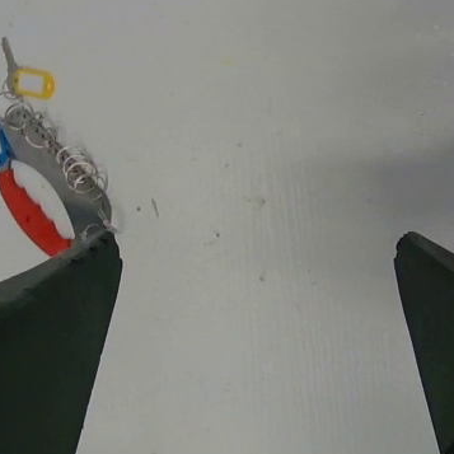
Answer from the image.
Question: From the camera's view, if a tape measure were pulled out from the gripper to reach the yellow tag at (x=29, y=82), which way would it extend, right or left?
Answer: left

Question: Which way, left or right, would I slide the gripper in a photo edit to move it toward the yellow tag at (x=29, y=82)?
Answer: left

